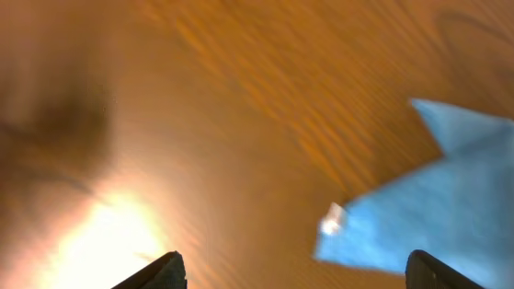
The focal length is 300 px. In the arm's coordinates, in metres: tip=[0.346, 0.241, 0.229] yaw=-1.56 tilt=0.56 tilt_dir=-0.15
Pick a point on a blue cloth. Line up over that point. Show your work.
Blue cloth: at (454, 211)
Spot straight below the gripper: (270, 222)
Error right in the image ≈ 0.215 m
Error up in the image ≈ 0.014 m
Image right, in the arm's axes = (cos(yaw), sin(yaw)) = (cos(-1.56), sin(-1.56)) = (0.011, -1.000)
Image up, in the arm's axes = (-sin(yaw), cos(yaw)) = (1.000, 0.011)
Move = error right × image right + error up × image up = 0.215 × (0.011, -1.000) + 0.014 × (1.000, 0.011) = (0.016, -0.215) m
Goal = tip + move = (0.346, 0.241) + (0.016, -0.215) = (0.362, 0.026) m
Length of the move = √(0.016² + (-0.215)²) = 0.216 m
Lined up before the move (within 0.02 m)? 0.216 ≥ 0.02, so no
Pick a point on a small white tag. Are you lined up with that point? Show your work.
Small white tag: at (332, 222)
Spot straight below the gripper: (270, 222)
Error right in the image ≈ 0.069 m
Error up in the image ≈ 0.000 m
Image right, in the arm's axes = (cos(yaw), sin(yaw)) = (cos(-1.56), sin(-1.56)) = (0.011, -1.000)
Image up, in the arm's axes = (-sin(yaw), cos(yaw)) = (1.000, 0.011)
Move = error right × image right + error up × image up = 0.069 × (0.011, -1.000) + 0.000 × (1.000, 0.011) = (0.001, -0.069) m
Goal = tip + move = (0.346, 0.241) + (0.001, -0.069) = (0.347, 0.172) m
Length of the move = √(0.001² + (-0.069)²) = 0.069 m
Lined up (within 0.02 m)? 0.069 ≥ 0.02, so no
